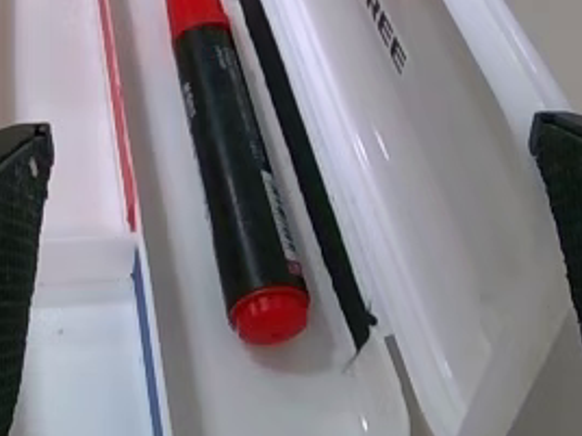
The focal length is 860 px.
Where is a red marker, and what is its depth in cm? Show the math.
Position in the image: (231, 157)
Endpoints: (200, 162), (266, 149)
Apparent size = √((266 - 200)² + (162 - 149)²) = 67 px
Actual size ≈ 1.7 cm
Distance = focal length · actual size / apparent size = 860 · 1.7 / 67 = 21.8 cm
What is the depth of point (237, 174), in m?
0.210
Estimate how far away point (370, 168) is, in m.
0.201
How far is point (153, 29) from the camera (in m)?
0.267
